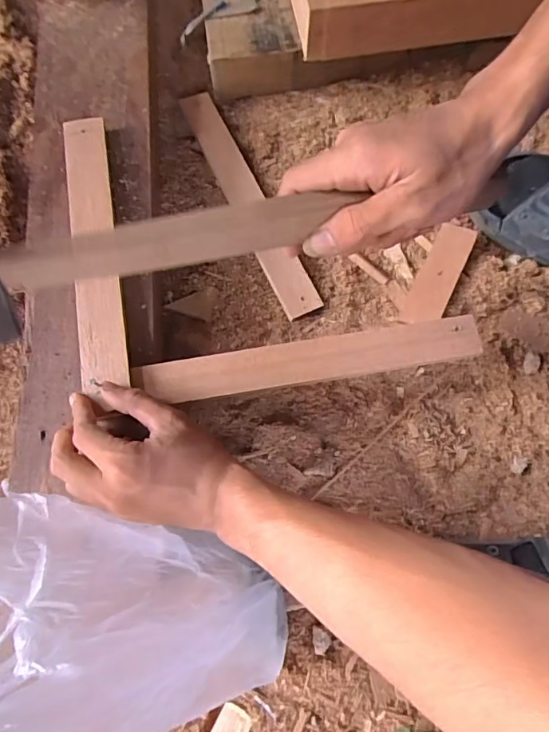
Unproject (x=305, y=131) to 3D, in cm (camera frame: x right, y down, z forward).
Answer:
(3.5, -26.7, 56.6)

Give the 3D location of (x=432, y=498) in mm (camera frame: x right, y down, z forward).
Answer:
(142, 120, 448)

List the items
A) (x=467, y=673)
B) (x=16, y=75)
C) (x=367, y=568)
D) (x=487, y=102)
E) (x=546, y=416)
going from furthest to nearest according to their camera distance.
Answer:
(x=16, y=75) > (x=546, y=416) > (x=487, y=102) > (x=367, y=568) > (x=467, y=673)

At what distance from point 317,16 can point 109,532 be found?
489 mm

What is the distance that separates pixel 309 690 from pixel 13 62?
0.728 meters

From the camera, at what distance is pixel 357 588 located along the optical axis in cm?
23.5

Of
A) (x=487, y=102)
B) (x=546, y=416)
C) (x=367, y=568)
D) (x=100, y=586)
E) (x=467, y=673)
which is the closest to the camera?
(x=467, y=673)

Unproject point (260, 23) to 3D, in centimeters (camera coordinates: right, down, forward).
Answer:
(-1.5, -37.1, 53.9)

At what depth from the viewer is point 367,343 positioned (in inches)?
16.70

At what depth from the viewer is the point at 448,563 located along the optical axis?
225mm

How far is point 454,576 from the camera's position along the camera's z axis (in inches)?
8.50

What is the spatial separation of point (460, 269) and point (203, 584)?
37.6 cm

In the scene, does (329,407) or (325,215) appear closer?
(325,215)

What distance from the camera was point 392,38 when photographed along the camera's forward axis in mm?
513

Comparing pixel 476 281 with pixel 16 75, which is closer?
pixel 476 281

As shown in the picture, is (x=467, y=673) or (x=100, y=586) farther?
(x=100, y=586)

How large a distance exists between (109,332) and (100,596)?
0.203m

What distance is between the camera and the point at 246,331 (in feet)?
1.604

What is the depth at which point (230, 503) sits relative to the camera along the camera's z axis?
32.3 centimetres

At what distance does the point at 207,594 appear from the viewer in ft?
1.146

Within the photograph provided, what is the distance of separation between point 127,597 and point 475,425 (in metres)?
0.335

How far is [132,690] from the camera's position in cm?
24.2

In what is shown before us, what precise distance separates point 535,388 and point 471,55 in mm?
396
